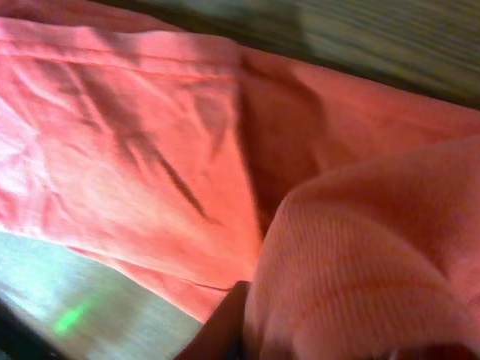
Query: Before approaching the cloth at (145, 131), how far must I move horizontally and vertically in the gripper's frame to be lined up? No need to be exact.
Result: left 5 centimeters; up 4 centimeters
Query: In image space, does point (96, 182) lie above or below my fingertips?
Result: above
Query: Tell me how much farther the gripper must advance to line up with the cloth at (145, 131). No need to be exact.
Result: ~5 centimeters
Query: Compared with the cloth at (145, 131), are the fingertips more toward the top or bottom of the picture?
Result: bottom
